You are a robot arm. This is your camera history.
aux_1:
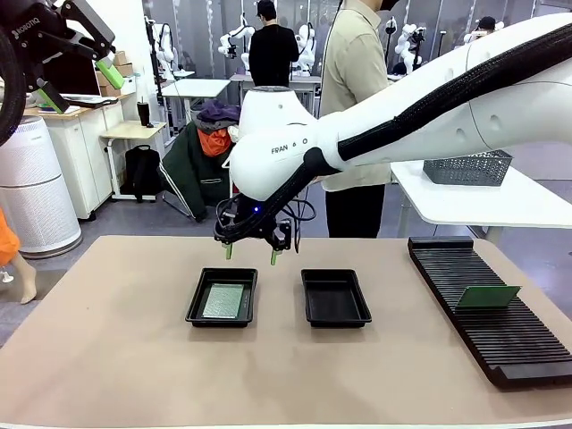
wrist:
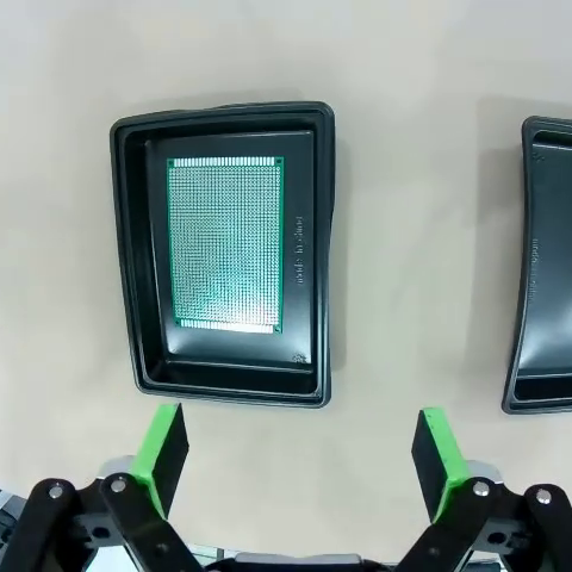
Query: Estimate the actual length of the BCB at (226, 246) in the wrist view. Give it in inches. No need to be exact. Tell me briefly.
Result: Best guess, 5 inches.
